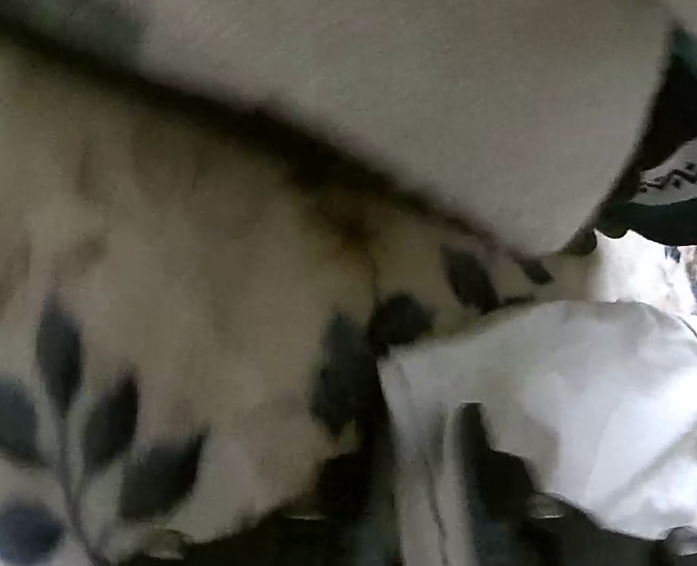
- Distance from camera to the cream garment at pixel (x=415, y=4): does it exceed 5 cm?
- Yep.
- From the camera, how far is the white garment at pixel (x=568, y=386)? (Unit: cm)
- About 15.2 cm.
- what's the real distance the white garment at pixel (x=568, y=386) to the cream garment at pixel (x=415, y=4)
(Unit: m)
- About 0.139 m.
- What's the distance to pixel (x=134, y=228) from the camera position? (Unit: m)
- About 0.112 m.
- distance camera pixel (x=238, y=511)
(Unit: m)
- About 0.110 m.
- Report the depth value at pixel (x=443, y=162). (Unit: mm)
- About 81 mm.
